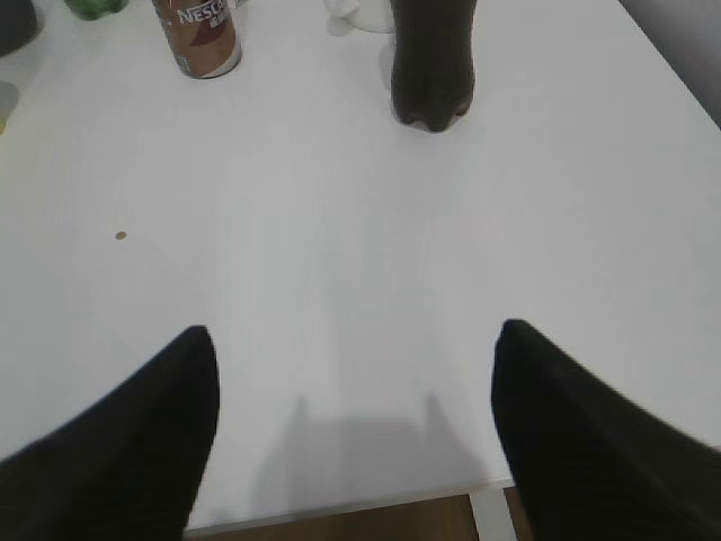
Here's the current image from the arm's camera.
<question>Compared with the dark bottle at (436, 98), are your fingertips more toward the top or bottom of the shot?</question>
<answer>The fingertips are closer to the bottom edge than the dark bottle at (436, 98).</answer>
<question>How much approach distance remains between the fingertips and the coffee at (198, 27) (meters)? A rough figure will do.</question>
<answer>Approx. 0.34 meters.</answer>
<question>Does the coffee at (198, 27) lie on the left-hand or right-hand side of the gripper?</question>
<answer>My answer: left.</answer>
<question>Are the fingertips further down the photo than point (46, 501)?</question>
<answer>No.</answer>
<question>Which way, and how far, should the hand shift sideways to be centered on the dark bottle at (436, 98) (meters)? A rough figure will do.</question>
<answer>About 0.06 meters right.</answer>
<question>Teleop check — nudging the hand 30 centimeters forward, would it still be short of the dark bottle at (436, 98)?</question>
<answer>no</answer>
